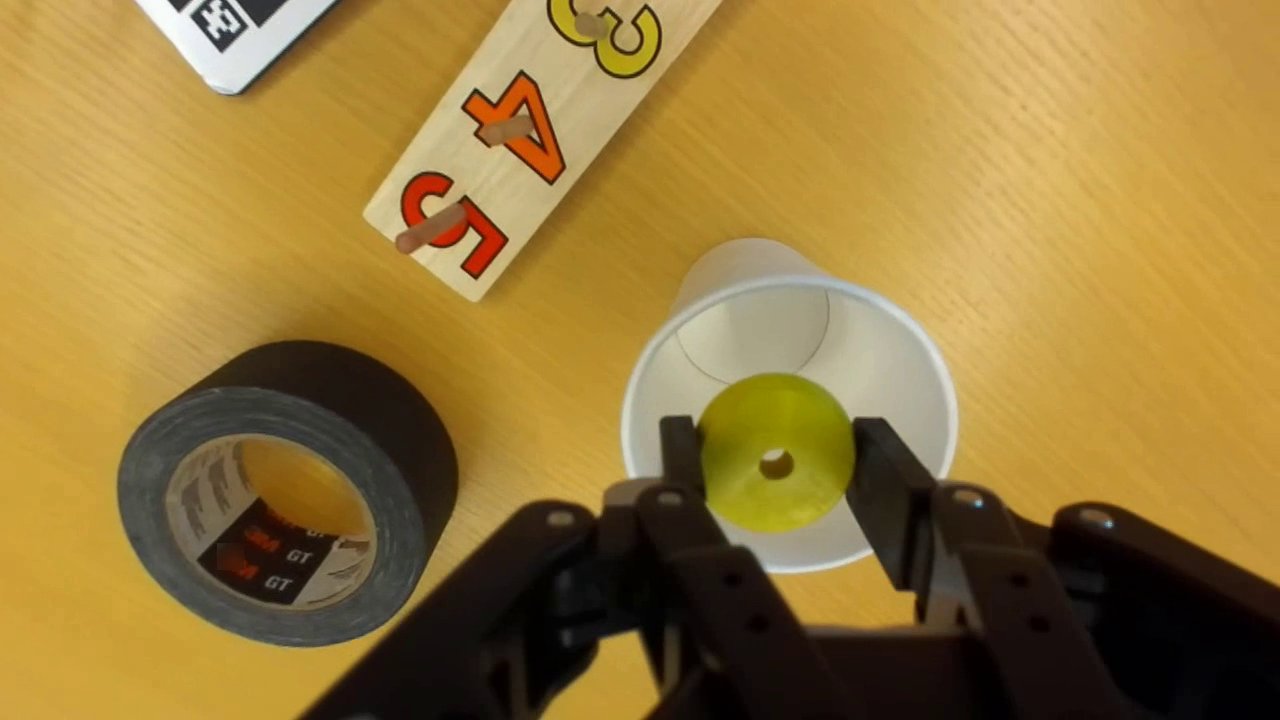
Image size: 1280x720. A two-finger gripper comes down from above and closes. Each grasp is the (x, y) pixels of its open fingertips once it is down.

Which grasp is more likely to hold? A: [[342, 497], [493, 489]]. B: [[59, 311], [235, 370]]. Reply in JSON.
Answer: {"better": "A", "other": "finger_hits_object"}

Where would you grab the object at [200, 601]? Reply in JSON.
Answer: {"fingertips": [[354, 517], [438, 576]]}

